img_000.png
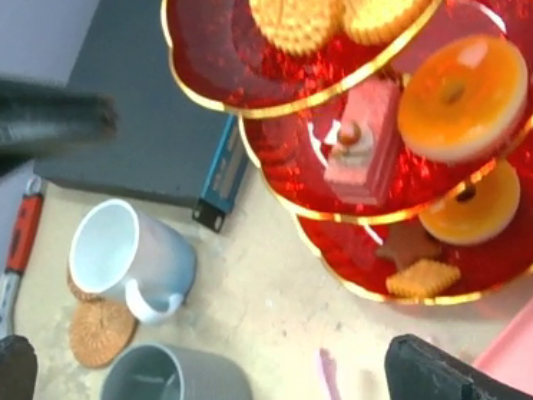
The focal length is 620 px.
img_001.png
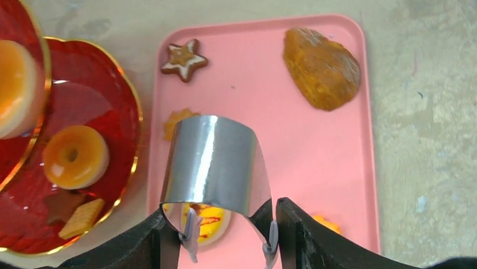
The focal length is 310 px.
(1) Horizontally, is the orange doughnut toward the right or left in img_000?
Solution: right
